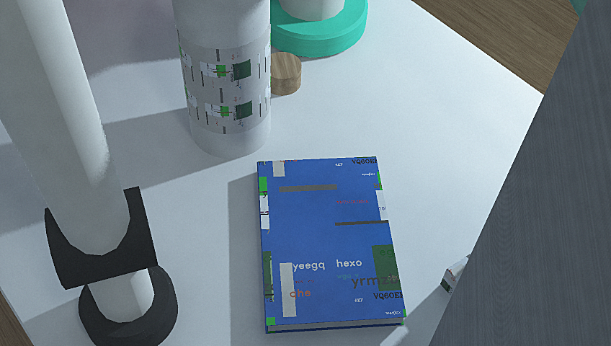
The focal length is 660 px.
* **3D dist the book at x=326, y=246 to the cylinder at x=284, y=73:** 9 inches
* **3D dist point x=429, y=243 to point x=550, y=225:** 15 inches
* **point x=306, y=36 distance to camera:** 31 inches
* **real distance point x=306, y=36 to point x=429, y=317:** 14 inches
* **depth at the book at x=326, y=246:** 25 inches
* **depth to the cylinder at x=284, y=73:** 30 inches
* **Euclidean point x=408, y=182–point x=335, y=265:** 5 inches
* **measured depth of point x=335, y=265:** 24 inches
